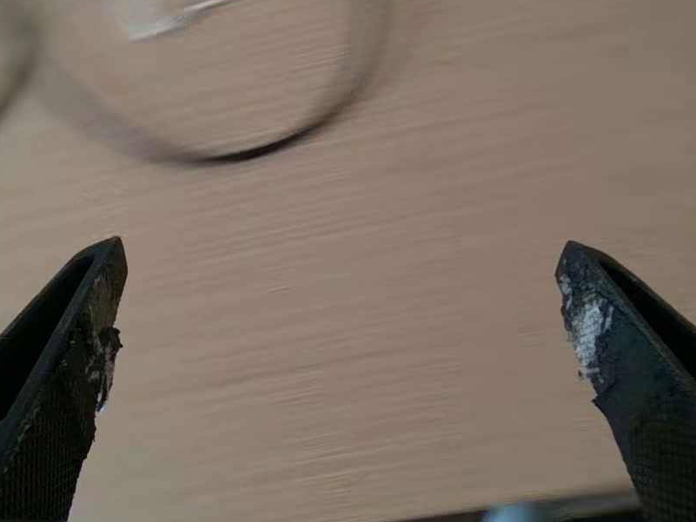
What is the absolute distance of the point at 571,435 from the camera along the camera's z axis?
0.843 ft

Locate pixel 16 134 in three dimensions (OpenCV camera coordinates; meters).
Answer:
(-0.216, -0.083, 0.347)

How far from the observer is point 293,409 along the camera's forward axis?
270mm

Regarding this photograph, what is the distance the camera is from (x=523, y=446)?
0.26 meters

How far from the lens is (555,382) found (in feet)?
0.87

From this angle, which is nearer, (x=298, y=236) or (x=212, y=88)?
(x=298, y=236)

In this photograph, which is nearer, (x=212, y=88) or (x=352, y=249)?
(x=352, y=249)

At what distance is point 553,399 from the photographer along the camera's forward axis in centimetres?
26.3

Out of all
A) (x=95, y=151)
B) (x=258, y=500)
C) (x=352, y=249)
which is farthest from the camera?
(x=95, y=151)

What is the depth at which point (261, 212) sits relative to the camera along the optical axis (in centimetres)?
31.3

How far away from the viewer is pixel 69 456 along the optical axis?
0.08 m

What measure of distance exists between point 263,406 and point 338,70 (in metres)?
0.21

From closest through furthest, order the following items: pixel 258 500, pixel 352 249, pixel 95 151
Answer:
1. pixel 258 500
2. pixel 352 249
3. pixel 95 151

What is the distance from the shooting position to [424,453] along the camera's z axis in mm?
258

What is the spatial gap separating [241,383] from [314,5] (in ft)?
0.81

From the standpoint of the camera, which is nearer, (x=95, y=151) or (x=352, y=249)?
(x=352, y=249)

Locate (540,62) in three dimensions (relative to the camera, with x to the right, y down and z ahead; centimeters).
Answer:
(11.0, -11.5, 34.0)

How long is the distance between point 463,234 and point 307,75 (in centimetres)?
14.1

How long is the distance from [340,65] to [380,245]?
124 millimetres

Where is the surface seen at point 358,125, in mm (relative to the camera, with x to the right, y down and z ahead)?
(5, -79, 331)

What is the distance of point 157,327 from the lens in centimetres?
29.2

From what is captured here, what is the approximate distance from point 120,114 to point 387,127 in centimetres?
16.9

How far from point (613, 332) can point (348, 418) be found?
184 millimetres
